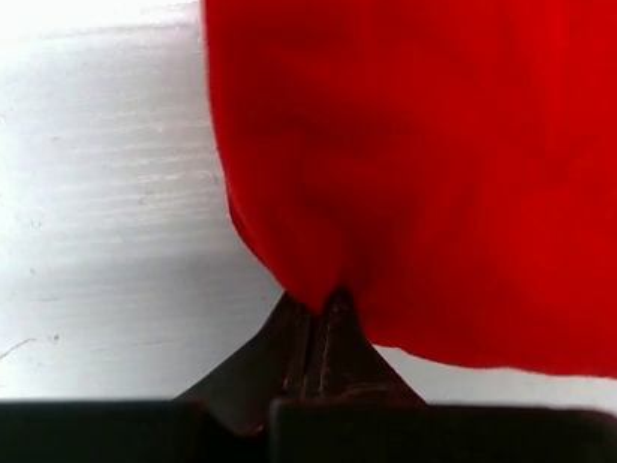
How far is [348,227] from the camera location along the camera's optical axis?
0.454 feet

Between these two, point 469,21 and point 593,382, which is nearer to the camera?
point 469,21

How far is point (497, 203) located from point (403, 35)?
0.147ft

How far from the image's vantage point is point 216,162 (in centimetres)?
13.6

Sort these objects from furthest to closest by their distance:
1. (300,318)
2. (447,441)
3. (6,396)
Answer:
(6,396)
(300,318)
(447,441)

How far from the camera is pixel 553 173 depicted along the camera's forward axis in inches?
5.35

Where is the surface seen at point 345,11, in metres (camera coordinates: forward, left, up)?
(0.122, -0.008, 0.046)

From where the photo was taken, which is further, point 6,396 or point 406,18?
point 6,396

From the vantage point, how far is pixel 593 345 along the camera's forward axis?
0.500 ft

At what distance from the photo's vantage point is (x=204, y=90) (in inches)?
5.14

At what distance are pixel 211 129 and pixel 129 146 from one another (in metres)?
0.02

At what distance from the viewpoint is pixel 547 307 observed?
146 millimetres

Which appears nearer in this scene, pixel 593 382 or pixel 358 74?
pixel 358 74

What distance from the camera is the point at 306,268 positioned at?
140 mm

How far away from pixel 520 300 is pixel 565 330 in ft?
0.06

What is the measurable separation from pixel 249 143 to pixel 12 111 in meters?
0.05

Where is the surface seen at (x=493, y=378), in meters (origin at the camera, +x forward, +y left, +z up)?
(0.163, -0.052, -0.041)

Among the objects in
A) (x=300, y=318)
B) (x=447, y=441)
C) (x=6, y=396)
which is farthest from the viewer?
(x=6, y=396)

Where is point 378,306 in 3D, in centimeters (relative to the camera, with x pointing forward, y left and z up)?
(14.5, -1.7, -1.9)

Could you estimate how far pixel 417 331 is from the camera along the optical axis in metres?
0.15

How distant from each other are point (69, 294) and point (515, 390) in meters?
0.12

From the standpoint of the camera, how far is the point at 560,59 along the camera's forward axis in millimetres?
126

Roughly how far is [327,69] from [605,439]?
10.5cm
